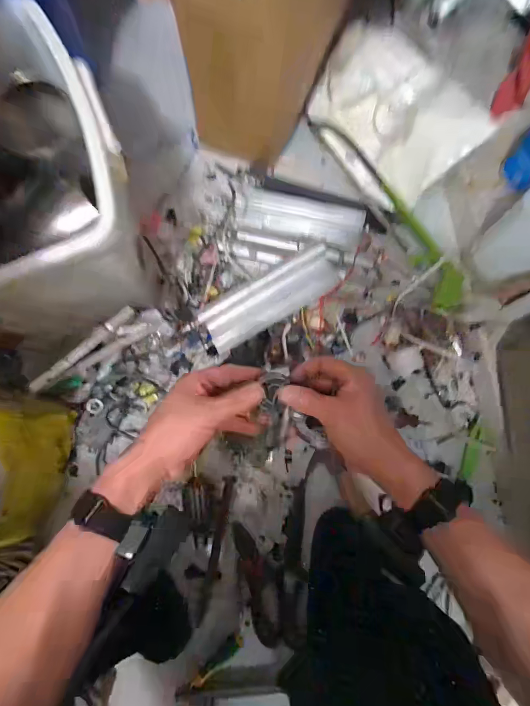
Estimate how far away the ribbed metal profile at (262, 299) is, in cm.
72.7
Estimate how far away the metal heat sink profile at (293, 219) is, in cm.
78.9
